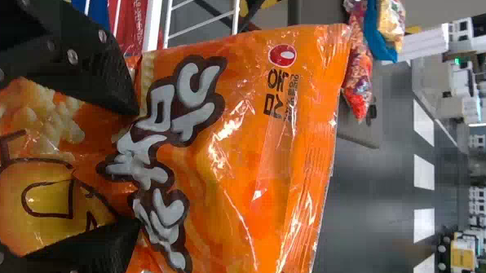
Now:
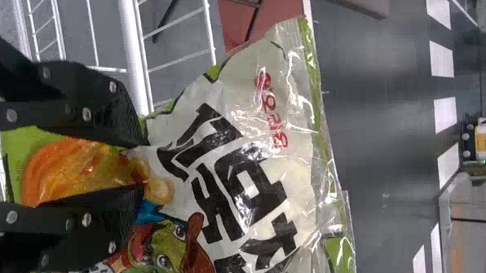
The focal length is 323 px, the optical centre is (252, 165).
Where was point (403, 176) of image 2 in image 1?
out of view
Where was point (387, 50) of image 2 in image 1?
[375, 157]
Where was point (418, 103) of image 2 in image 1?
[399, 210]
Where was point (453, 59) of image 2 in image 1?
[434, 173]
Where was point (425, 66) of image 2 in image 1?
[409, 175]
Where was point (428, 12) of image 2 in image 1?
[414, 128]
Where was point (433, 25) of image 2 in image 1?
[418, 140]
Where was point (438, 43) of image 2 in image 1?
[421, 157]
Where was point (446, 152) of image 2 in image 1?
[422, 263]
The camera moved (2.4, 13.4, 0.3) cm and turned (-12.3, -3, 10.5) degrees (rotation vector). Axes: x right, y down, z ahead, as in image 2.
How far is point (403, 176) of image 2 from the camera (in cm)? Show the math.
Match in image 1: out of view, so can't triangulate
Depth ≈ 388.7 cm
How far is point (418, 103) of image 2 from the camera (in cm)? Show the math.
Match in image 1: (399, 210)
Lens distortion: small
Corrected for the turn = (399, 210) rotated by (12.3, 3, -10.5) degrees = (420, 111)
Shift in y = 111 - 103 = 8 px, too small to triangulate
Depth ≈ 442.4 cm
